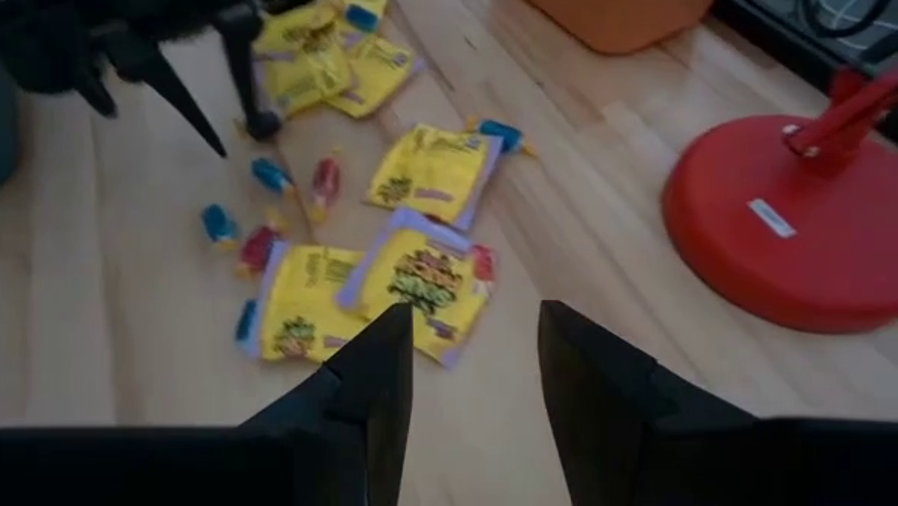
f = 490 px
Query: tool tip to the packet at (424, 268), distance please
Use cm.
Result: It's 18.4 cm.
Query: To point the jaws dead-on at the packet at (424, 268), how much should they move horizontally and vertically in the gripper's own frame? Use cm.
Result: Shift 0.7 cm to the left and 6.5 cm down.
